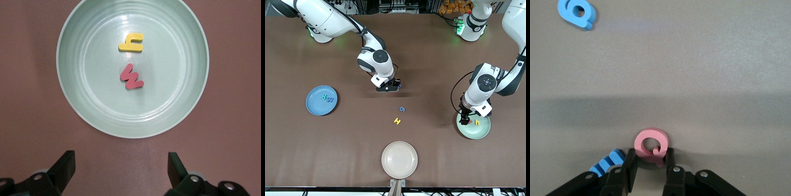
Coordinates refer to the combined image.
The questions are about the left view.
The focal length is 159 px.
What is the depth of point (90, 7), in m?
0.200
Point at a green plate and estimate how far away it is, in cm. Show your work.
Pixel: (82, 110)
Endpoints: (56, 69), (208, 69)
Size in the image = 208 - 56 = 152 px
Actual size ≈ 19.7 cm
Distance from the camera = focal length · actual size / size in the image = 159 · 19.7 / 152 = 20.6 cm
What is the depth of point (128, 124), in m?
0.223
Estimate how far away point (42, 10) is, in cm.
21.1
